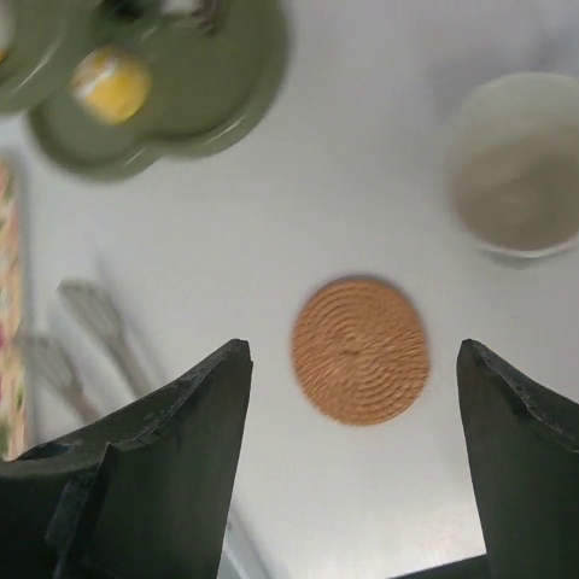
In the frame, the woven coaster near (361, 362) relative to the mug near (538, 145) is on the left.
Looking at the image, the mug is positioned relative to the woven coaster near (361, 362) in this vertical direction: up.
